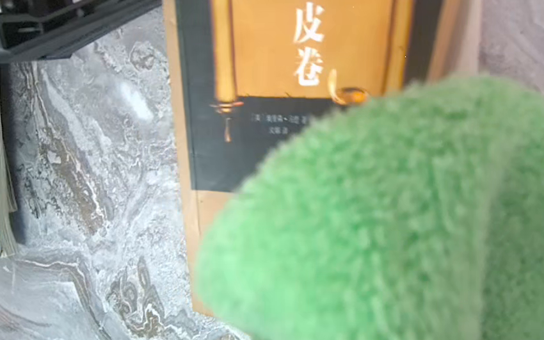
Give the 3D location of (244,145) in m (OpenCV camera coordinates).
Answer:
(-0.011, -0.012, 0.212)

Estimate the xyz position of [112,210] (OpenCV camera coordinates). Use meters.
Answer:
(-0.100, 0.024, 0.310)

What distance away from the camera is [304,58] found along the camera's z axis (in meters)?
0.19

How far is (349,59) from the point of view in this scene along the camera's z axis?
0.579 feet

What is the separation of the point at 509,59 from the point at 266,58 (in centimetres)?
10.4

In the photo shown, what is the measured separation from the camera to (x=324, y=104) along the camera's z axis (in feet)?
0.61

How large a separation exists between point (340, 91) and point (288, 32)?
34mm

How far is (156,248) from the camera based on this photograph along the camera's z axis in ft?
0.94

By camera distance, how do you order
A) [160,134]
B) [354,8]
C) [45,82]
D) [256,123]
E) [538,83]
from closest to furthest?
[538,83]
[354,8]
[256,123]
[160,134]
[45,82]

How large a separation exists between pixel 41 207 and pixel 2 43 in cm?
18.5

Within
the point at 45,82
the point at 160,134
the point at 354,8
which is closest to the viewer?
the point at 354,8

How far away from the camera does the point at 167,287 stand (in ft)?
0.93

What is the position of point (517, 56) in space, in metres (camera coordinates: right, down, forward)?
(0.096, -0.042, 0.152)

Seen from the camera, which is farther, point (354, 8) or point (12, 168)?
point (12, 168)

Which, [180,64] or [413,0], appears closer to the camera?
[413,0]

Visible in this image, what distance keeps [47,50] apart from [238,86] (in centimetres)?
8.4

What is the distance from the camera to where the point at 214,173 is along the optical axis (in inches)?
9.02

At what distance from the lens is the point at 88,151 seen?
32.1cm

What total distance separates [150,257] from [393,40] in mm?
200

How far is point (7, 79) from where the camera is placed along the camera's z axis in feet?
1.23

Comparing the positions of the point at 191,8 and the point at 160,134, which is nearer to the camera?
the point at 191,8

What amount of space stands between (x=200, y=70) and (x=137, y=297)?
0.15 meters

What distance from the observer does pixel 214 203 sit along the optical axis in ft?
0.77
